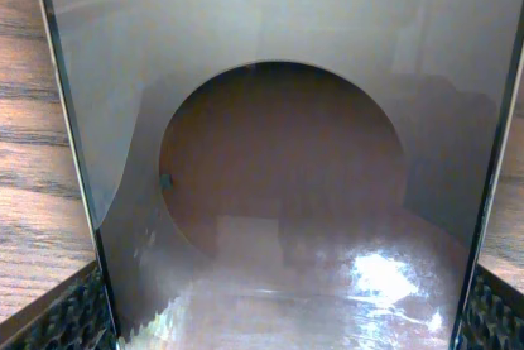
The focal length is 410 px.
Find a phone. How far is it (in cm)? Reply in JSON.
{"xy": [289, 44], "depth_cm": 6.9}
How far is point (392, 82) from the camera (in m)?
0.072
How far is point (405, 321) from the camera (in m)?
0.089
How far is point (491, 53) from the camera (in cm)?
7.0
